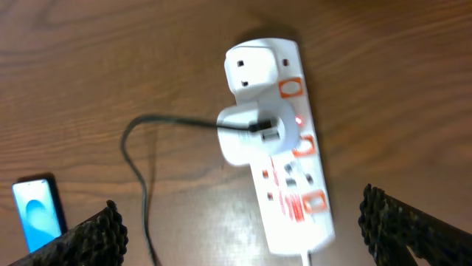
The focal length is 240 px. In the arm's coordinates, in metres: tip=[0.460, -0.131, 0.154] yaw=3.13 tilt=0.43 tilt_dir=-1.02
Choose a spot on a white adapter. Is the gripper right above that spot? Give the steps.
White adapter: at (279, 150)
Going straight down, the gripper lands at: (268, 159)
Error right in the image ≈ 0.011 m
Error up in the image ≈ 0.013 m
Image right, in the arm's axes = (cos(yaw), sin(yaw)) = (cos(3.13), sin(3.13)) = (-1.000, 0.012)
Image up, in the arm's axes = (-sin(yaw), cos(yaw)) = (-0.012, -1.000)
Move = error right · image right + error up · image up = 0.011 · (-1.000, 0.012) + 0.013 · (-0.012, -1.000) = (-0.011, -0.013) m
Target = tip + move = (0.460, -0.131) + (-0.011, -0.013) = (0.449, -0.144) m
Length of the move = √((-0.011)² + (-0.013)²) = 0.017 m
Lined up (within 0.02 m)? 0.017 < 0.02, so yes
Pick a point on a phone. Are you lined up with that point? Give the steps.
Phone: at (35, 188)
Going straight down, the gripper lands at: (268, 159)
Error right in the image ≈ -0.329 m
Error up in the image ≈ -0.064 m
Image right, in the arm's axes = (cos(yaw), sin(yaw)) = (cos(3.13), sin(3.13)) = (-1.000, 0.012)
Image up, in the arm's axes = (-sin(yaw), cos(yaw)) = (-0.012, -1.000)
Move = error right · image right + error up · image up = -0.329 · (-1.000, 0.012) + (-0.064) · (-0.012, -1.000) = (0.330, 0.060) m
Target = tip + move = (0.460, -0.131) + (0.330, 0.060) = (0.790, -0.071) m
Length of the move = √(0.330² + 0.060²) = 0.335 m
Lined up (within 0.02 m)? 0.335 ≥ 0.02, so no
